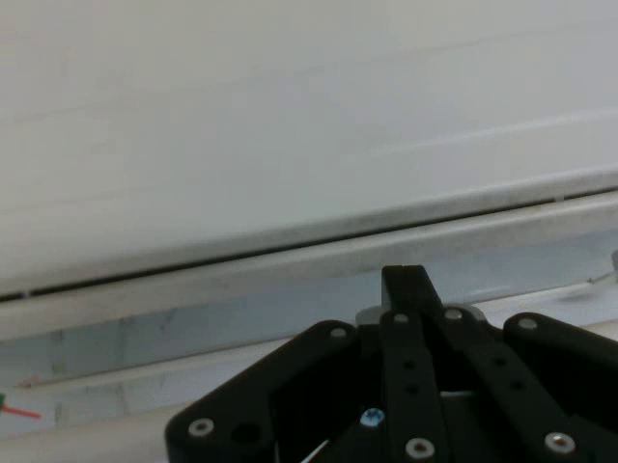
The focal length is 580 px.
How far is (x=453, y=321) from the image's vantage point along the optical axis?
0.476 ft

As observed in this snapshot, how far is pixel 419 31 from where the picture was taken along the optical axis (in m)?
0.183

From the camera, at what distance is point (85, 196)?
0.573 ft

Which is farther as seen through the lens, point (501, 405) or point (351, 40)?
point (351, 40)

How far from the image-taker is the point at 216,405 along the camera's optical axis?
11.6cm

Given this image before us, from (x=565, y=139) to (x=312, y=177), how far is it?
0.078m

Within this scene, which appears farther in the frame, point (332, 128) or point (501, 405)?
point (332, 128)

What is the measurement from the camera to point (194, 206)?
6.89 inches

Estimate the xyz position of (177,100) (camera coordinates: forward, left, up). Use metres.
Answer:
(0.179, 0.041, 0.040)

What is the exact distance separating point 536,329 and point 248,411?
0.074m

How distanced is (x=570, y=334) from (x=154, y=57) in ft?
0.459

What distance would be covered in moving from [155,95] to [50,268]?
0.060 metres

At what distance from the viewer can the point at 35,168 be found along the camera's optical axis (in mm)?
176

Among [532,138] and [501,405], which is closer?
[501,405]

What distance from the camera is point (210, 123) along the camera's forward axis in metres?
0.179

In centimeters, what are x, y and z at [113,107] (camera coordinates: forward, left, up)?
(17.9, 6.0, 3.8)

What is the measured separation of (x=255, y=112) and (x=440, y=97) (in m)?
0.057

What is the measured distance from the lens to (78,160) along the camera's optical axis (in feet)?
0.582

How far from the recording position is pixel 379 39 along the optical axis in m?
0.182

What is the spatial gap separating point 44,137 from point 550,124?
0.506ft

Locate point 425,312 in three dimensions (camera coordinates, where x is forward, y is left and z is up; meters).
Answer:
(0.152, -0.030, -0.021)
